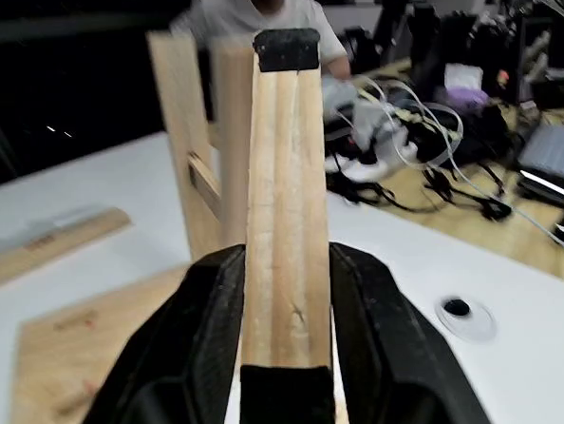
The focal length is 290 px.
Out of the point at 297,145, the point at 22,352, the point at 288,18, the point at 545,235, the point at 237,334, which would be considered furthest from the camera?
the point at 288,18

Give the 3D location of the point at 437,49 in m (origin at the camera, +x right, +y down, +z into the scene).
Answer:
(0.431, -0.448, 0.825)

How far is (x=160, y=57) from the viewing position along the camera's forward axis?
0.259 m

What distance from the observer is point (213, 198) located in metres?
0.258

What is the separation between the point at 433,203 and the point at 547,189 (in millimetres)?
216

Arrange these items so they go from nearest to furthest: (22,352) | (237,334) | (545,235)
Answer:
(237,334), (22,352), (545,235)

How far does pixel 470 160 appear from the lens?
61.1 centimetres

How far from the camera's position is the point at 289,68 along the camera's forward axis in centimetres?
12.7

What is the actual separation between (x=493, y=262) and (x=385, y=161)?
27.4cm

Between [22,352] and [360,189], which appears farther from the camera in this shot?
[360,189]

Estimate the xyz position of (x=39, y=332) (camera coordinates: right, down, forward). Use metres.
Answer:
(-0.226, 0.112, 0.265)

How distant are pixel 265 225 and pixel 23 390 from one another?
0.272 metres

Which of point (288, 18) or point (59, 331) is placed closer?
point (59, 331)

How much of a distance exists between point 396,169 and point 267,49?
52.8cm

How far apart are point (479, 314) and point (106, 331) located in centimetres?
37.7

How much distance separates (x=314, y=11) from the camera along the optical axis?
45.83 inches

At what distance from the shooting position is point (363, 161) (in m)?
0.565

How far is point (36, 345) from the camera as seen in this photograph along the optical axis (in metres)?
0.254

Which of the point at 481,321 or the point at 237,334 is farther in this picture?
the point at 481,321

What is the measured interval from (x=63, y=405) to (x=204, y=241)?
0.579 ft

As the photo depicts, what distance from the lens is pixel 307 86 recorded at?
124 millimetres

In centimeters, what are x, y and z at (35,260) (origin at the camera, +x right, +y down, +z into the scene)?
(-31.0, 6.2, 36.5)

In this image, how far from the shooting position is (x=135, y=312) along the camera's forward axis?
0.281 metres
